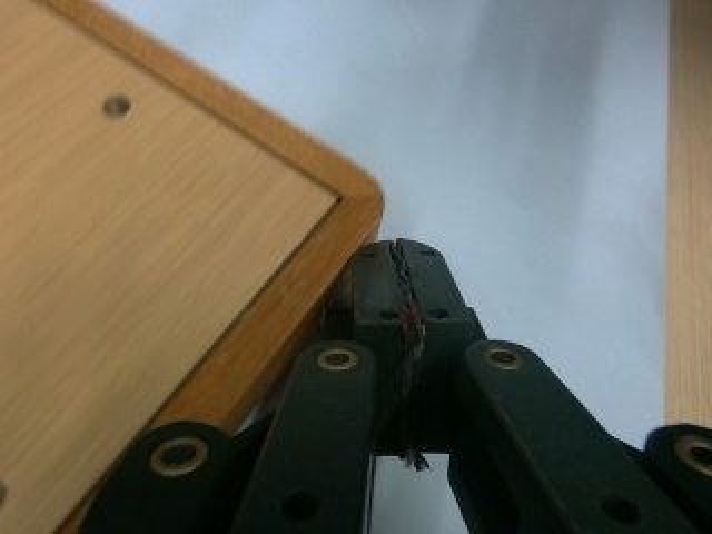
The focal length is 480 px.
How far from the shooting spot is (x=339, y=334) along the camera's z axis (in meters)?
0.086

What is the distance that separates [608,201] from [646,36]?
0.236 ft

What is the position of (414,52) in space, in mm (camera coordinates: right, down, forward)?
(18, -67, 151)

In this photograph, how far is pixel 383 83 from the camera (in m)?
0.145

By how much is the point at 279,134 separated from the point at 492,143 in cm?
6.4

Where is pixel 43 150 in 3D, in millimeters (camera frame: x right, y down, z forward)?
(-68, -25, 103)

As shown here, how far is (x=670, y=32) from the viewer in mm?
179

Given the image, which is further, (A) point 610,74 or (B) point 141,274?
(A) point 610,74

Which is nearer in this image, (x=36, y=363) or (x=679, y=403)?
(x=36, y=363)

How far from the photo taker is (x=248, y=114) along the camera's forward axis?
0.112m

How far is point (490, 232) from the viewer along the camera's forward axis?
0.417 ft

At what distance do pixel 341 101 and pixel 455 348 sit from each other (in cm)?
9.1

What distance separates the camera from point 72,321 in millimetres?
90

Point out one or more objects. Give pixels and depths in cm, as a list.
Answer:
- board (101,254): 9.6 cm

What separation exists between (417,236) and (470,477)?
0.066 m

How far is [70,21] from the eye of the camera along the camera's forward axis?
0.390 ft

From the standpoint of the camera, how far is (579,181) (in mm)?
136

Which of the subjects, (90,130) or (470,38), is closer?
(90,130)
